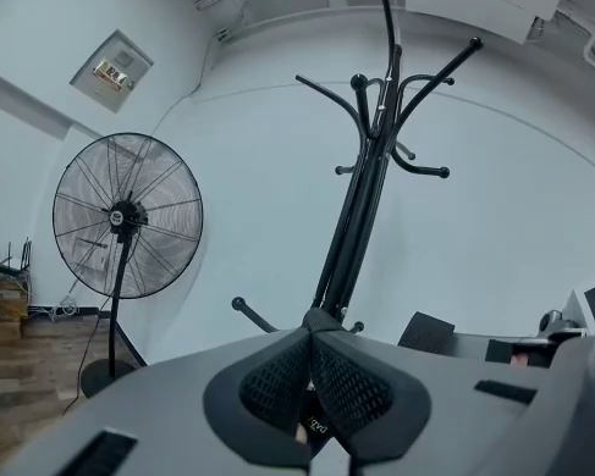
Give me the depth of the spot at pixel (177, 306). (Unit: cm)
96.0

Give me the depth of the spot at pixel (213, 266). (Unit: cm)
92.1

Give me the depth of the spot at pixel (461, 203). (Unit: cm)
59.4

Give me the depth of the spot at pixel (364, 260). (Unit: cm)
67.9

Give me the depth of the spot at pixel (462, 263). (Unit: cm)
54.8

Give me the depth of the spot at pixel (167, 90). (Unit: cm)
143.2

